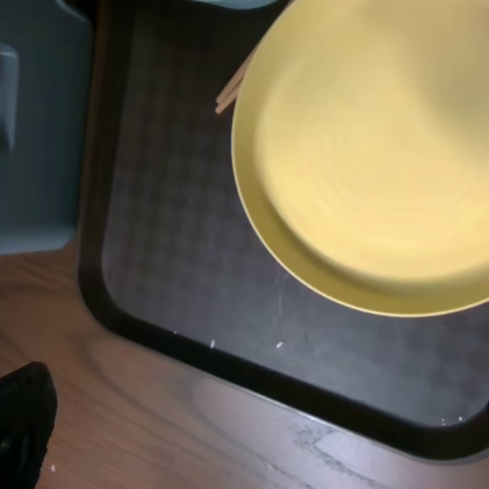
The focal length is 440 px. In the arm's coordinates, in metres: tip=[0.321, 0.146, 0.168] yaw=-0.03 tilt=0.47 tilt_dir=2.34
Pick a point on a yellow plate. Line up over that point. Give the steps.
Yellow plate: at (425, 113)
Going straight down, the gripper lands at: (368, 275)
Gap right in the picture ≈ 0.027 m
Gap up in the picture ≈ 0.090 m
Picture right, in the arm's axes = (cos(yaw), sin(yaw)) = (cos(-0.03), sin(-0.03)) = (1.000, -0.030)
Picture up, in the arm's axes = (-sin(yaw), cos(yaw)) = (0.030, 1.000)
Move = gap right × picture right + gap up × picture up = 0.027 × (1.000, -0.030) + 0.090 × (0.030, 1.000) = (0.030, 0.089) m
New position = tip + move = (0.321, 0.146) + (0.030, 0.089) = (0.351, 0.235) m
Length of the move = √(0.030² + 0.089²) = 0.094 m
Lined up to begin with (within 0.02 m)? 0.094 ≥ 0.02, so no
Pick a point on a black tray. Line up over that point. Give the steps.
Black tray: at (186, 290)
Going straight down, the gripper lands at: (368, 275)
Gap right in the picture ≈ -0.123 m
Gap up in the picture ≈ -0.020 m
Picture right, in the arm's axes = (cos(yaw), sin(yaw)) = (cos(-0.03), sin(-0.03)) = (1.000, -0.030)
Picture up, in the arm's axes = (-sin(yaw), cos(yaw)) = (0.030, 1.000)
Move = gap right × picture right + gap up × picture up = -0.123 × (1.000, -0.030) + (-0.020) × (0.030, 1.000) = (-0.124, -0.016) m
New position = tip + move = (0.321, 0.146) + (-0.124, -0.016) = (0.197, 0.130) m
Length of the move = √((-0.124)² + (-0.016)²) = 0.125 m
Lined up to begin with (within 0.02 m)? 0.125 ≥ 0.02, so no
